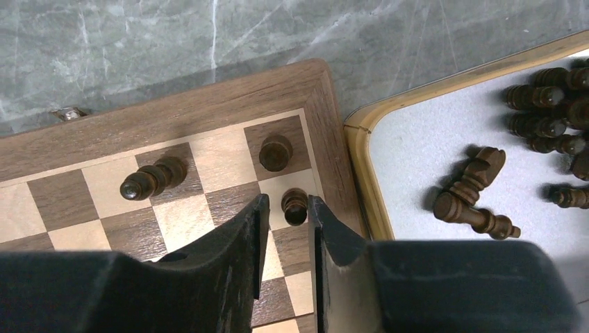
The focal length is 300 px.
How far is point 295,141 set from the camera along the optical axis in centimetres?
16.5

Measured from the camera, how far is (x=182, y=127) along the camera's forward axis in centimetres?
16.2

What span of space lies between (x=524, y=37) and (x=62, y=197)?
28.8 centimetres

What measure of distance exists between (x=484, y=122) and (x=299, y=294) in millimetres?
158

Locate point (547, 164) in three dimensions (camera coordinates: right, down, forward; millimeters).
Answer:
(164, -1, 197)

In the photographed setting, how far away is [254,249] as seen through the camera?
11.6cm

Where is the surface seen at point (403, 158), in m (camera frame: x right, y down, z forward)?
(0.066, -0.004, 0.192)

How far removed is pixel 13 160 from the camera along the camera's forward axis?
161 millimetres

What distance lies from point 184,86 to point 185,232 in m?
0.087

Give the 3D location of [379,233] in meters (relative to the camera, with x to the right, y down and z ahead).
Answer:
(0.040, 0.035, 0.152)

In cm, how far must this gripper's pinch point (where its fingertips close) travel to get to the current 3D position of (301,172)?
2.5

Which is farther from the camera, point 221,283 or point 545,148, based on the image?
point 545,148

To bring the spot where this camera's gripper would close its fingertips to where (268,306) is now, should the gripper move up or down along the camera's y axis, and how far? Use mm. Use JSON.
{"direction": "down", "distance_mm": 67}

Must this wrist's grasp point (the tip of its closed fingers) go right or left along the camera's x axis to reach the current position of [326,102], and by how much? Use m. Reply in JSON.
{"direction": "right", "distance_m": 0.020}

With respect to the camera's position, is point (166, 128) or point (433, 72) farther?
point (433, 72)

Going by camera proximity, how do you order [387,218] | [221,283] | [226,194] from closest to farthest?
[221,283]
[387,218]
[226,194]

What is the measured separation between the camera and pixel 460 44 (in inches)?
7.23

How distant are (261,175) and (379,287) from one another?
0.137 m

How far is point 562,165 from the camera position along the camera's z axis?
0.197 metres

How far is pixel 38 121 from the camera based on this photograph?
18.2 centimetres

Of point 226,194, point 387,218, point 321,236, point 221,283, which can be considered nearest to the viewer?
point 221,283

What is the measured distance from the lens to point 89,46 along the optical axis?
17.5 cm

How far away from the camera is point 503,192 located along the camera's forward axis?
0.655 feet

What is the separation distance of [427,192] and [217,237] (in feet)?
0.495

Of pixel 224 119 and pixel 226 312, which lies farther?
pixel 224 119

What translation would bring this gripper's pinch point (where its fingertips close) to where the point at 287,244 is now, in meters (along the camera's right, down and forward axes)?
(-0.001, 0.027, 0.026)

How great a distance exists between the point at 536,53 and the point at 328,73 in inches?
4.28
